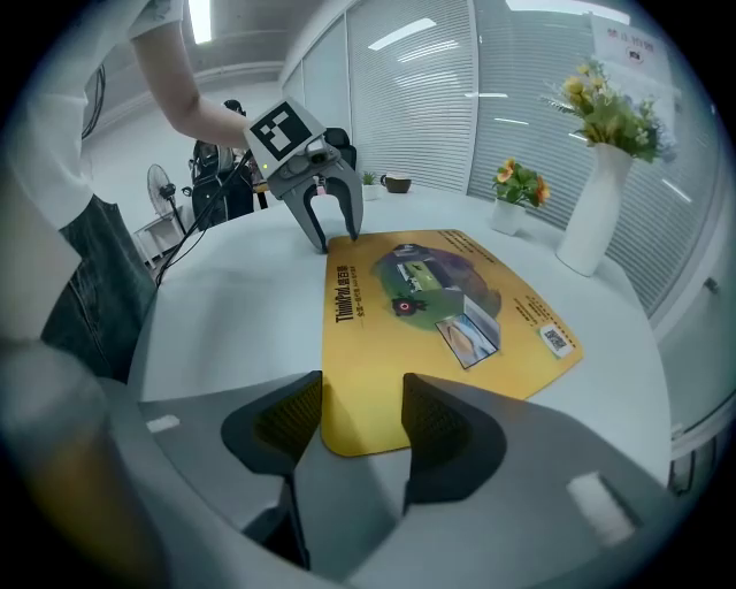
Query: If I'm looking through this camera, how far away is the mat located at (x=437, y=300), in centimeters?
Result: 16.5 cm.
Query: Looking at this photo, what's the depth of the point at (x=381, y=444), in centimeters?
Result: 7.9 cm.
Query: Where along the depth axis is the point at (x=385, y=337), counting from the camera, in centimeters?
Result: 13.6 cm.
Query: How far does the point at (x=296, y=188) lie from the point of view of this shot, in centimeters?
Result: 19.6 cm.
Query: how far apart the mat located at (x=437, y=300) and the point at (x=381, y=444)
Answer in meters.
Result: 0.131 m.
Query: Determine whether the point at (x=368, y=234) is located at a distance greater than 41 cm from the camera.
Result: No.
